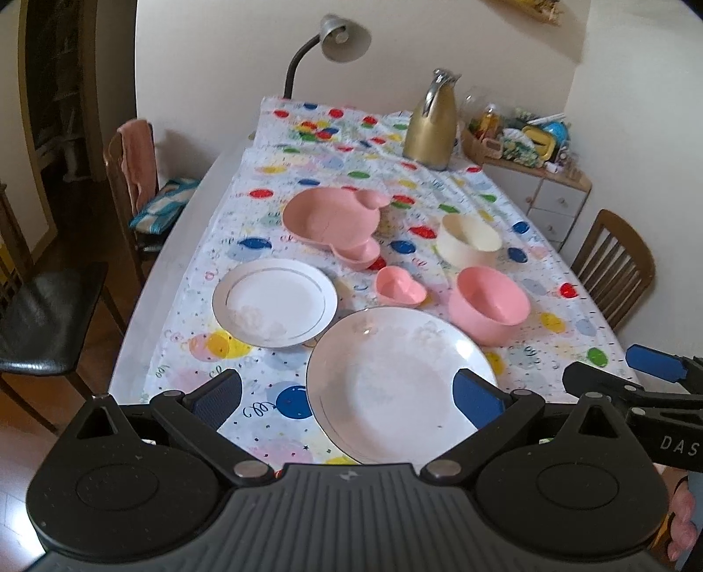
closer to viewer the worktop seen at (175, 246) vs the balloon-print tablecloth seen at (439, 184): worktop
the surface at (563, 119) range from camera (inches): 45.3
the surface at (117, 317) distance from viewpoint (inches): 38.7
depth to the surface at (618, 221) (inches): 36.8
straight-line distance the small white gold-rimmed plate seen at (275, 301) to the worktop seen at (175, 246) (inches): 8.3
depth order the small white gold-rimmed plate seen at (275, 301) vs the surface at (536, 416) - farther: small white gold-rimmed plate seen at (275, 301)
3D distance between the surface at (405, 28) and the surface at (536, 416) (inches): 52.2
